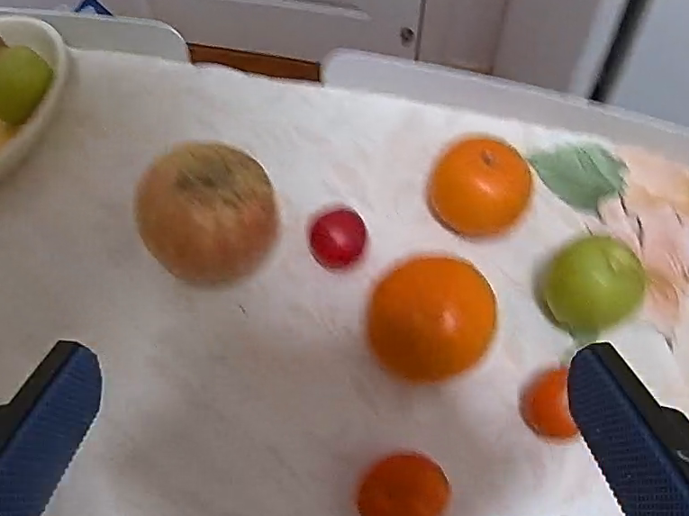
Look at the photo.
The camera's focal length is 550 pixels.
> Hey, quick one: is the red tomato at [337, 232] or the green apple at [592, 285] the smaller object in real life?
red tomato
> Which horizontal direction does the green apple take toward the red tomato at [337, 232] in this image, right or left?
left
